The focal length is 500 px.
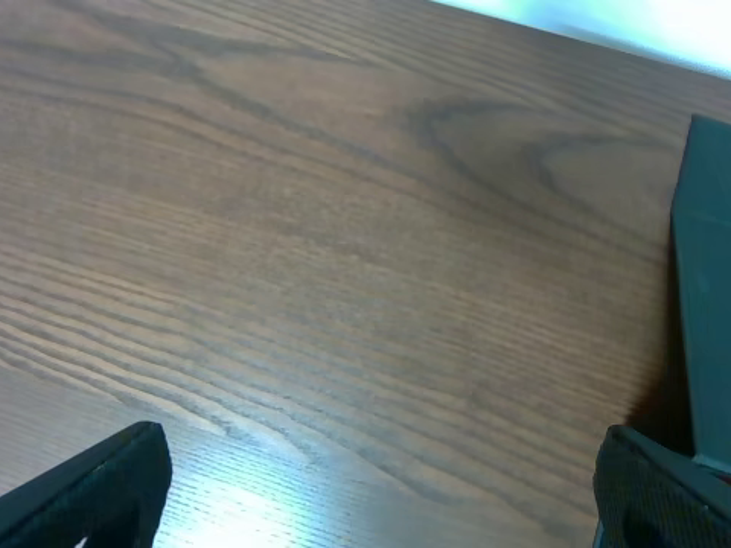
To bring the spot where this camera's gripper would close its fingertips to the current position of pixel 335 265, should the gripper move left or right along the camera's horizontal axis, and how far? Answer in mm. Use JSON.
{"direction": "left", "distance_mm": 22}

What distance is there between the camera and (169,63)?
38.3cm

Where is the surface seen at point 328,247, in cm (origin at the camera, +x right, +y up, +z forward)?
(-2.6, 1.9, 35.7)

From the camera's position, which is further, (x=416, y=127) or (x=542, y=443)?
(x=416, y=127)

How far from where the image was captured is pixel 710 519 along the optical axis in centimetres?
6.2

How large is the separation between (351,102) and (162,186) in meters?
0.153

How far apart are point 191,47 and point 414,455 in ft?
1.135

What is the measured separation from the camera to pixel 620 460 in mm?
85

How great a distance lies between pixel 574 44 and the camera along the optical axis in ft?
1.237

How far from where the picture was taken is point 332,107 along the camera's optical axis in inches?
14.71

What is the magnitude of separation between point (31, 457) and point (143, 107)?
261 millimetres

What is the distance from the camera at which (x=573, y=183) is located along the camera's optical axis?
0.359 metres

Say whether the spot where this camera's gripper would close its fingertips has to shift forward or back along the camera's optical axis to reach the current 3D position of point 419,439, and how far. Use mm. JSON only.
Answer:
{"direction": "forward", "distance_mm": 239}

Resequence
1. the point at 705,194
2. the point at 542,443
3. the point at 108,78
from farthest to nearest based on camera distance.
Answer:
the point at 108,78 > the point at 705,194 > the point at 542,443

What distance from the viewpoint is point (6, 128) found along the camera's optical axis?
0.377 metres

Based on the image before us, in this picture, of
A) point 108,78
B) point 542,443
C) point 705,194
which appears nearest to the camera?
point 542,443

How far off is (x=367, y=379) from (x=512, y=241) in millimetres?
143

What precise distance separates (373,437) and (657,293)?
225 millimetres

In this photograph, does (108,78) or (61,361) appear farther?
(108,78)

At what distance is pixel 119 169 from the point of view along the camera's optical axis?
37.0cm

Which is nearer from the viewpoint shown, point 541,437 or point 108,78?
point 541,437

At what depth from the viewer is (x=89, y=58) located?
38.5cm

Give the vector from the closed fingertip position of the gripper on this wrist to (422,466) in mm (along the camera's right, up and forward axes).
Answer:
(37, -96, 236)

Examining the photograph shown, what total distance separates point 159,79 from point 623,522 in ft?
1.336

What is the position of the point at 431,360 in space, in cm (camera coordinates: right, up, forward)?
(4.6, -6.0, 34.2)

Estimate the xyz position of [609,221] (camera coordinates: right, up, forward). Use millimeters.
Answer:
(178, 38, 354)

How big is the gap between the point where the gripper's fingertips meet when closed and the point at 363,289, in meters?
0.257
